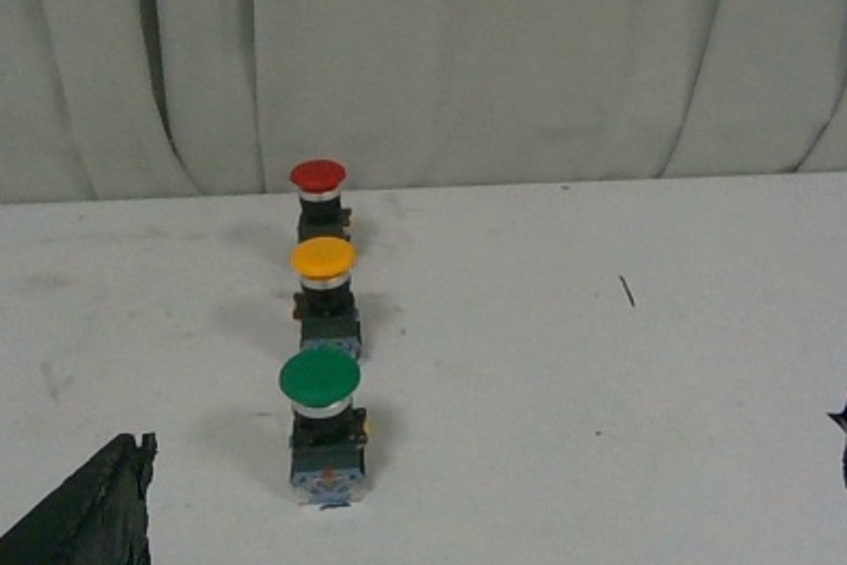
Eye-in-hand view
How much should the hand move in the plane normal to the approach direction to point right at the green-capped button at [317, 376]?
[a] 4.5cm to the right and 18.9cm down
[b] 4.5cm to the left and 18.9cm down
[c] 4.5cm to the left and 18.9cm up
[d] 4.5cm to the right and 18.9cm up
b
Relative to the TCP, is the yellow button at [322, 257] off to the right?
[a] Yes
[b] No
b
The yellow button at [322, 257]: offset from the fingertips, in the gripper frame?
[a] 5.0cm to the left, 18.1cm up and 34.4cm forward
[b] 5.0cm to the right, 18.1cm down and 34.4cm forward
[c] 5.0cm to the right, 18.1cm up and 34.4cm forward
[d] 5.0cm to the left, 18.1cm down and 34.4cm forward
d
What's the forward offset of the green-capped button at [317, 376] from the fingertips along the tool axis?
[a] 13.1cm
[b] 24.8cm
b
